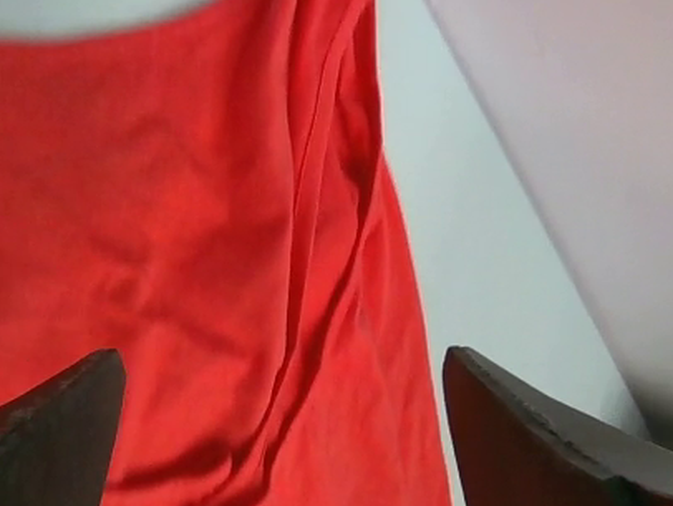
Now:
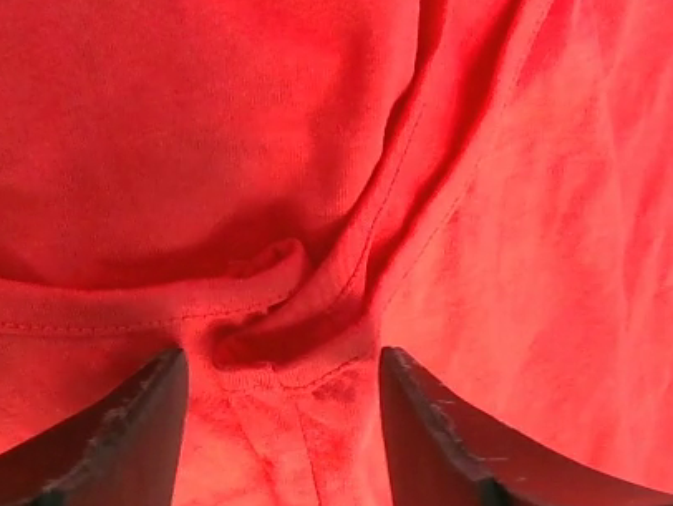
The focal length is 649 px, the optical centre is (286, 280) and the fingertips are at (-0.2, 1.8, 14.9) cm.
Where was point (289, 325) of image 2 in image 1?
[226, 499]
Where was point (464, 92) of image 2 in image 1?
[307, 356]
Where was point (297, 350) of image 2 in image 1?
out of view
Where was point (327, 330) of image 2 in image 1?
[247, 499]
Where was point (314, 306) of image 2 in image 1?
[238, 485]
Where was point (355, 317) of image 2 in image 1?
[262, 490]
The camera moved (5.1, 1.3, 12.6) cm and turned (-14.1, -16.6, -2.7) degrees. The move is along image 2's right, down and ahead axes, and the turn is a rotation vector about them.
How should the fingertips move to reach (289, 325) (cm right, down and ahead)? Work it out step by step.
In image 1: (226, 499)
Lens distortion: small
Without the rotation = (226, 499) rotated by (14.1, 16.6, 2.7) degrees = (409, 334)
Disparity in x = 409 − 289 = 120 px
Pixels from centre = 409 − 286 = 123 px
Depth = (focal length × move right − pixels from centre × move ahead) ÷ disparity = (649 × 5.1 − 123 × 12.6) ÷ 120 = (3309.9 − 1549.8) ÷ 120 = 1760.1 ÷ 120 = 14.7 cm
Right of the camera = (x − centre x) × depth ÷ focal length = (289 − 286) × 14.7 ÷ 649 = 0.1 cm
Down from the camera = (y − centre y) × depth ÷ focal length = (325 − 280) × 14.7 ÷ 649 = 1.0 cm
Offset = (right, down, depth) − fingertips = (0.1, 1.0, 14.7) − (-0.2, 1.8, 14.9) = (0.3, -0.8, -0.2) cm
If I closed now, would that point be between the fingertips? yes
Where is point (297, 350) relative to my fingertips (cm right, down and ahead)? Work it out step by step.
In image 1: out of view, so can't triangulate
Estimated depth ≈ 15.2 cm
Right of the camera = (x − centre x) × depth ÷ focal length = (297 − 286) × 15.2 ÷ 649 = 0.3 cm
Down from the camera = (y − centre y) × depth ÷ focal length = (350 − 280) × 15.2 ÷ 649 = 1.6 cm
Offset = (right, down, depth) − fingertips = (0.3, 1.6, 15.2) − (-0.2, 1.8, 14.9) = (0.5, -0.2, 0.3) cm
If I closed now, would that point be between the fingertips? yes
